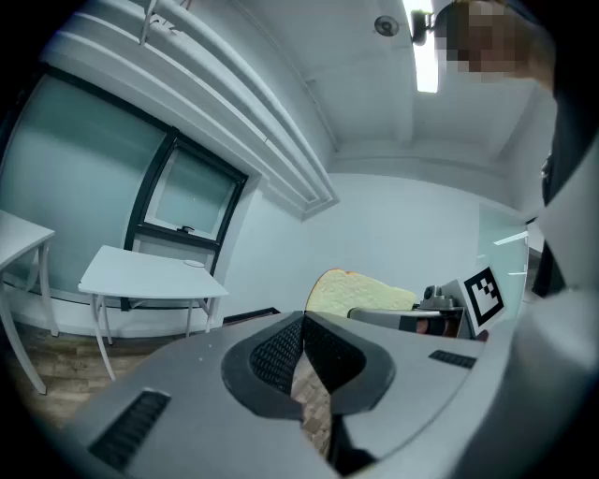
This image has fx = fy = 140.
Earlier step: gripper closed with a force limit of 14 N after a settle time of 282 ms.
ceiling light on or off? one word On
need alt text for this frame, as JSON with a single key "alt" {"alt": "Fisheye view over a gripper in a room with a yellow item ahead and a person at the upper right"}
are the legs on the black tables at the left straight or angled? The tables at the left are white, not black, and their legs look angled.
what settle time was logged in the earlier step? The logged settle time was 282 ms.
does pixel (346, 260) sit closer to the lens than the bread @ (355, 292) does no
